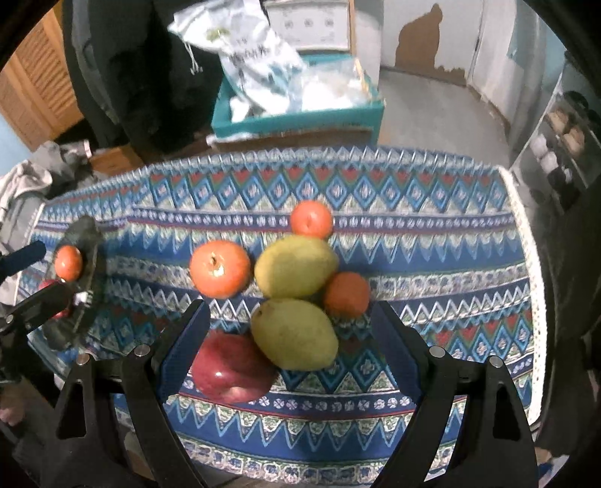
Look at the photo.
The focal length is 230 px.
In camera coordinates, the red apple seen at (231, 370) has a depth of 16.0 centimeters.
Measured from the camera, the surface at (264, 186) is 29.3 centimeters away.
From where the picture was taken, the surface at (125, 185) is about 33.9 centimeters away.
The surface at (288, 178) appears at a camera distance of 28.7 centimeters.
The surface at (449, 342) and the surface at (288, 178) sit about 27.7 centimeters from each other.
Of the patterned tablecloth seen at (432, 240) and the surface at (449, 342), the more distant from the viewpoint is the patterned tablecloth seen at (432, 240).
